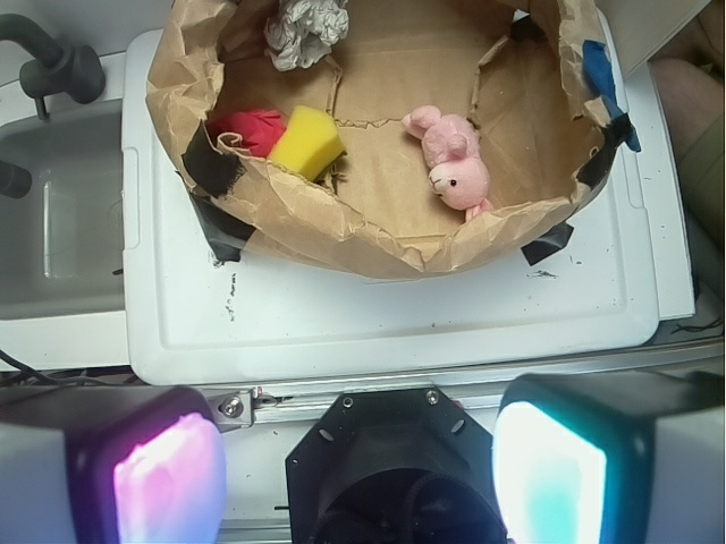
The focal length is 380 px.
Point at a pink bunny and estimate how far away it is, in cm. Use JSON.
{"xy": [449, 142], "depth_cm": 23.9}
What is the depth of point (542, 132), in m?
0.282
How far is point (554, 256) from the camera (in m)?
0.281
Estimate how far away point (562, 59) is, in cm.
19.4
